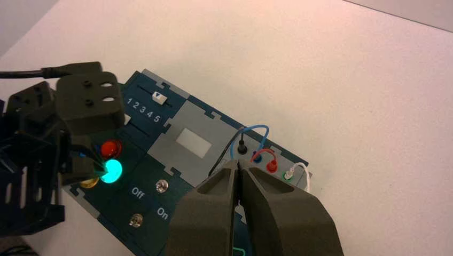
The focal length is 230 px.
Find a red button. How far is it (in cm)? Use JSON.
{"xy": [112, 146], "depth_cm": 33.4}
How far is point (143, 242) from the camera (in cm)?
29.2
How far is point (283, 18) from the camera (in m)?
0.49
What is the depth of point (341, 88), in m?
0.42
